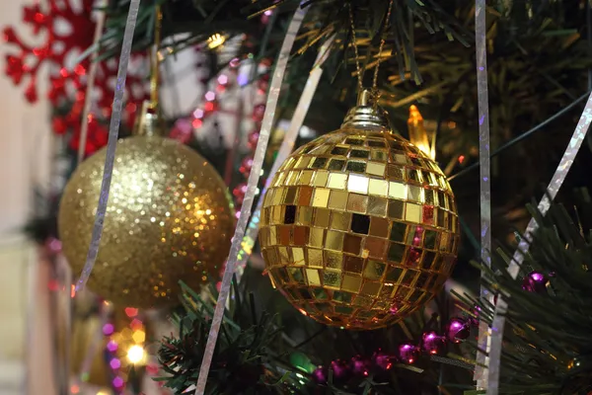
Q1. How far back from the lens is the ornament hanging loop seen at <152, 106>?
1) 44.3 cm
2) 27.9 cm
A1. 1

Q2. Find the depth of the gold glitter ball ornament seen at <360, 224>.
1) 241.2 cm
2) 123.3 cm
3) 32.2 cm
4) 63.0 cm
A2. 3

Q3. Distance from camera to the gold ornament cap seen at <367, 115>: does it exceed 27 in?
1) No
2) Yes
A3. 1

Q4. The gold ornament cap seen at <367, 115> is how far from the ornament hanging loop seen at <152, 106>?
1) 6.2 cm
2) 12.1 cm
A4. 2

